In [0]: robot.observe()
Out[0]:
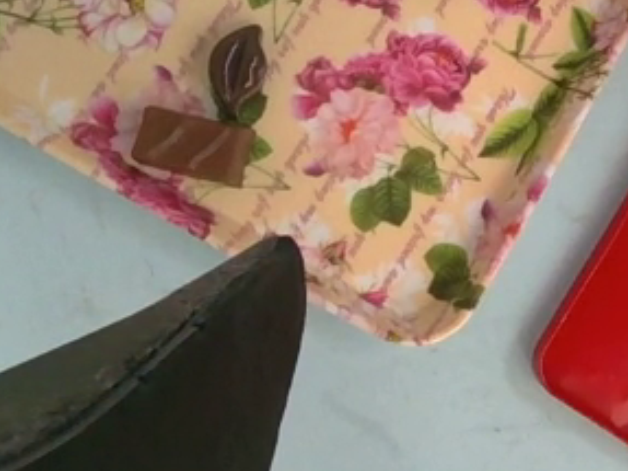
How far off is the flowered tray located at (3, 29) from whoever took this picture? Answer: 34.9 centimetres
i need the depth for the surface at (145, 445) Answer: 10.2 centimetres
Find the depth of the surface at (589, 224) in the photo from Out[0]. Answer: 34.3 centimetres
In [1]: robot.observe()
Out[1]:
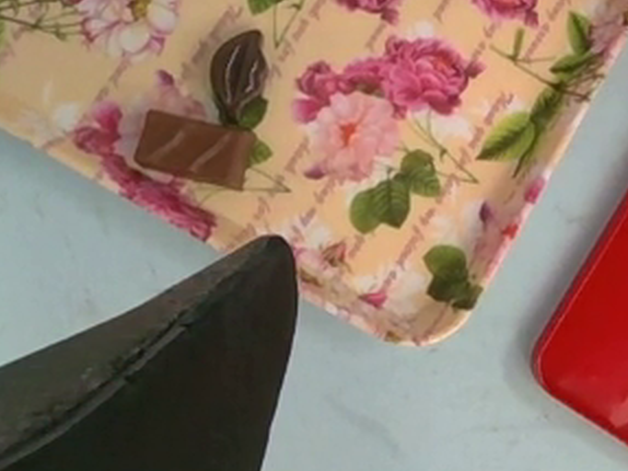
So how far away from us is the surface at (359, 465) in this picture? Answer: 34.5 centimetres
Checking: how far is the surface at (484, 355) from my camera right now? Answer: 34.5 centimetres
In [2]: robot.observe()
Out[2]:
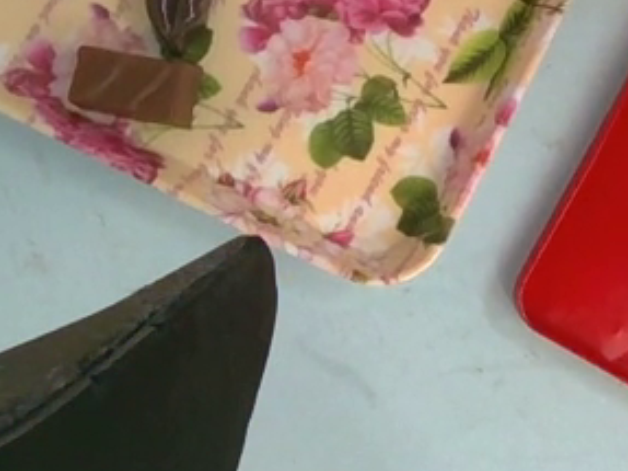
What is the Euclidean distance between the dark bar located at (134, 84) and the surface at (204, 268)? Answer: 19.6 centimetres
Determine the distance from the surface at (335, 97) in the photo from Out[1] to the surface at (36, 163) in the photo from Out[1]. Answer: 10.3 centimetres
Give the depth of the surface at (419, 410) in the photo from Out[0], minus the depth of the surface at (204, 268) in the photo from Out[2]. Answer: 20.9 centimetres
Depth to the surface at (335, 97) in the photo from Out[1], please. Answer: 34.9 centimetres
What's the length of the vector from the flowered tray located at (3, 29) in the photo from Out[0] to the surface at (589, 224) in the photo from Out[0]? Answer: 21.5 centimetres
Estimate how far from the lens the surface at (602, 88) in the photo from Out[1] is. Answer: 34.9 centimetres
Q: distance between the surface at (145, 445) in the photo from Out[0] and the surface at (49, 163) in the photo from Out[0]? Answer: 26.2 centimetres
